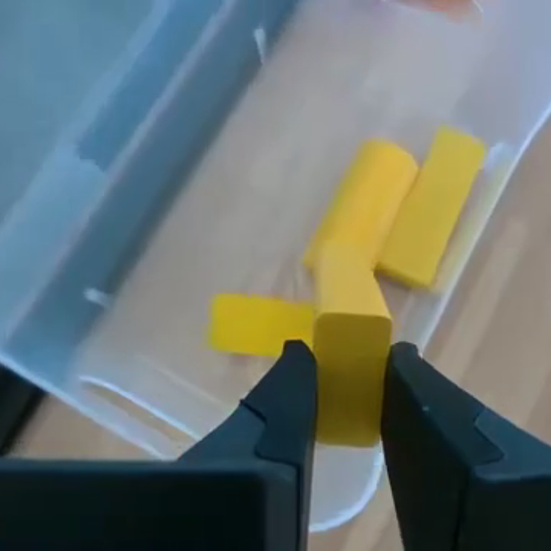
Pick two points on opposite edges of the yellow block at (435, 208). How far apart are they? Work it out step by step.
Actual span ≈ 2.5 cm
Edge pixels: (407, 197), (458, 218)
Span in pixels = sqrt((458 - 407)^2 + (218 - 197)^2) = 55 px
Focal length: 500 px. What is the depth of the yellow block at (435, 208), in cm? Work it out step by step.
Depth = focal length * actual span / span in pixels = 500 * 2.5 / 55 = 22.7 cm
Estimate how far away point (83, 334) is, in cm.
23.7
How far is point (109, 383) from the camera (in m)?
0.233
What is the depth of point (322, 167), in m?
0.251
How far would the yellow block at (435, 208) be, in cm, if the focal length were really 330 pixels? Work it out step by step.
Depth = focal length * actual span / span in pixels = 330 * 2.5 / 55 = 15.0 cm
